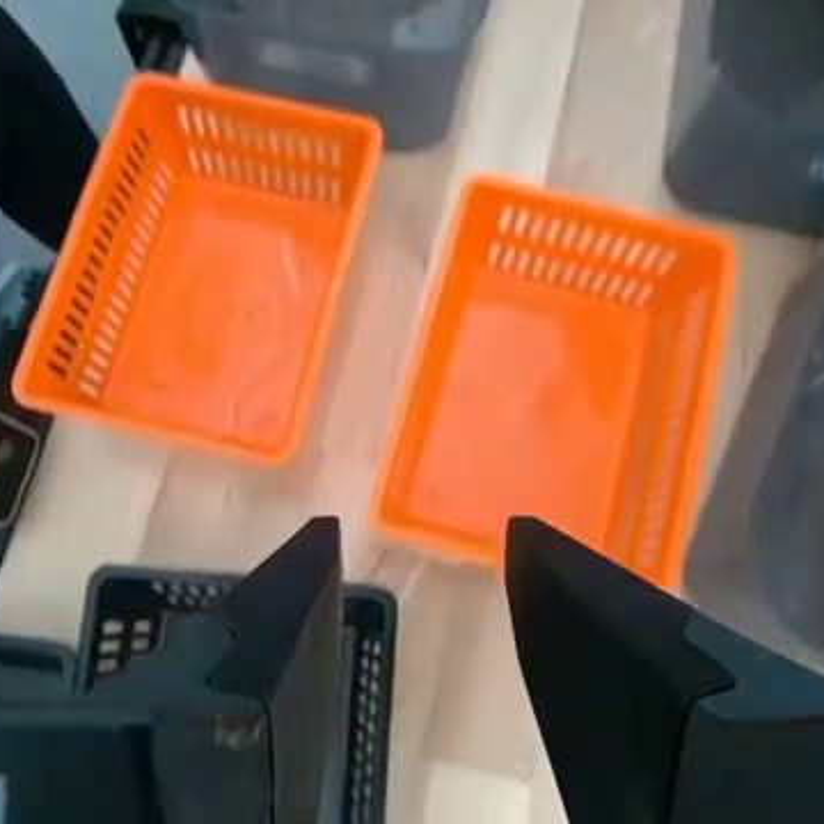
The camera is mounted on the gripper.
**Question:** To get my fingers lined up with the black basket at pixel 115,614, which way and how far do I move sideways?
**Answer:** Close to 4.1 inches left.

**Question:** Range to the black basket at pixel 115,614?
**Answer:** I'd say 11.0 inches.

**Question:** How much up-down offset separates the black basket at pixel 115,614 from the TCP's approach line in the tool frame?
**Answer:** Nudge it 4.4 inches down.

